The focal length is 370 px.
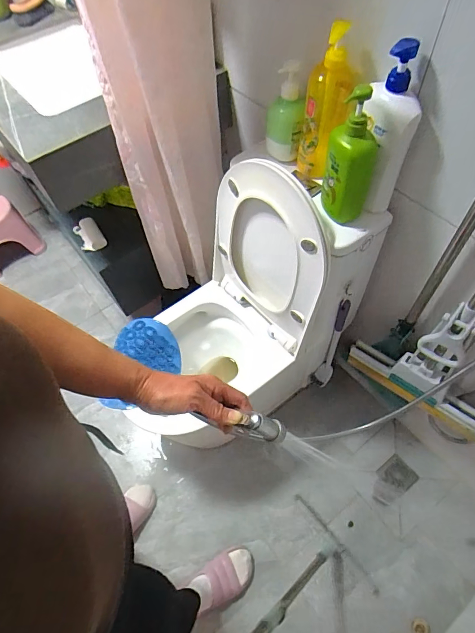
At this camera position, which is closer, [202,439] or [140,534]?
[140,534]

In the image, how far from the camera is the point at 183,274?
127.0cm

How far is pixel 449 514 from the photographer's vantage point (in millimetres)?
1166

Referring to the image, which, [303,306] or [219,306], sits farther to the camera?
[219,306]

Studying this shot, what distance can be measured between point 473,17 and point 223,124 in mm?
702

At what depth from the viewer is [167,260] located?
3.965ft

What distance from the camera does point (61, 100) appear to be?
1.244 metres

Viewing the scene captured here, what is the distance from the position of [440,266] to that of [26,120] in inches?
39.94

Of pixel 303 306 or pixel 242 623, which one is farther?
pixel 242 623

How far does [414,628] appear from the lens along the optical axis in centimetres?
99.6

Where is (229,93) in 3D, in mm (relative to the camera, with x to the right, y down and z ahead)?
(-19, -591, 1019)

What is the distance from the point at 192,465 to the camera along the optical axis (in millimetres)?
1292

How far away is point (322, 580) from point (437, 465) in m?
0.545

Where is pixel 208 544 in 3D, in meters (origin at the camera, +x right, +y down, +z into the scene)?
(-0.092, 0.728, 1.154)

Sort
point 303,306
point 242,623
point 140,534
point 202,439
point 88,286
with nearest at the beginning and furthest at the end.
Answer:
point 303,306, point 242,623, point 140,534, point 202,439, point 88,286

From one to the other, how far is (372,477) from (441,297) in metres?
0.721

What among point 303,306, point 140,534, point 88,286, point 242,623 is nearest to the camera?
point 303,306

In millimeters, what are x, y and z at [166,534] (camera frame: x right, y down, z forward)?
(-227, 702, 1170)

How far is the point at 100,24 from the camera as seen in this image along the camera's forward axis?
2.179 ft

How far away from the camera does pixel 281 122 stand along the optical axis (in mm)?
800

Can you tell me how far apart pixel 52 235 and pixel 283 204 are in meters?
1.487

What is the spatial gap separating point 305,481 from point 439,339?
0.705m

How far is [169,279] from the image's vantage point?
1305 millimetres
